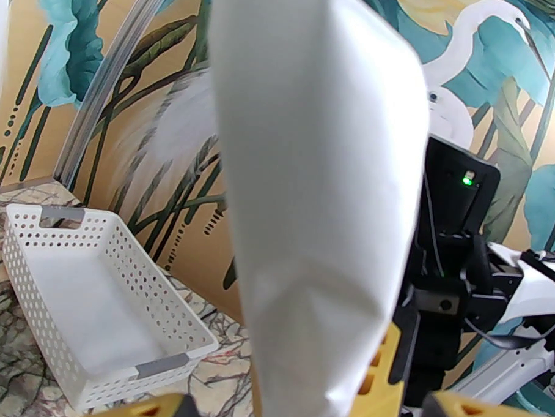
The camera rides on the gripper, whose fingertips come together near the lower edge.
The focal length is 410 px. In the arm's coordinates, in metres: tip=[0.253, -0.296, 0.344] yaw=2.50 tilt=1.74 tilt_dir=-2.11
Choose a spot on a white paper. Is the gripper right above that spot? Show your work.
White paper: pixel (323, 103)
Going straight down, the gripper lands at: (290, 400)
Offset right in the image ~ -0.030 m (measured in the arm's xy plane; from this camera angle, the point appears right of the landing spot)
Offset up in the image ~ -0.012 m (measured in the arm's xy plane; from this camera angle, the point appears above the landing spot)
Image right, in the arm's axes = (cos(yaw), sin(yaw)) = (cos(2.50), sin(2.50)) = (-0.801, 0.598)
Image up, in the arm's axes = (-sin(yaw), cos(yaw)) = (-0.598, -0.801)
Move = offset right * image right + offset up * image up = -0.030 * (-0.801, 0.598) + (-0.012) * (-0.598, -0.801) = (0.031, -0.008) m
Goal = tip + move = (0.253, -0.296) + (0.031, -0.008) = (0.284, -0.304) m
Distance to move = sqrt(0.031**2 + (-0.008)**2) = 0.032 m
Lined up (within 0.02 m)? 0.032 >= 0.02, so no
